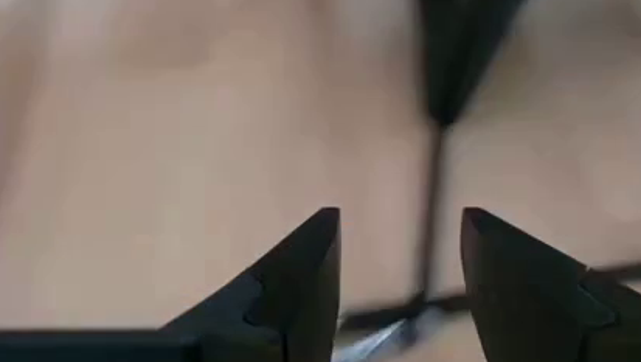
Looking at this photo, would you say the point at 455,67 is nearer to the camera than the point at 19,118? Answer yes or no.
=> Yes
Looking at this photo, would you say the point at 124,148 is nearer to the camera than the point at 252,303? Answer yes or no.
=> No
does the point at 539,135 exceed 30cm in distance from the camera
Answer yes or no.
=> No
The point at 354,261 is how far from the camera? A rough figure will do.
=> 16cm
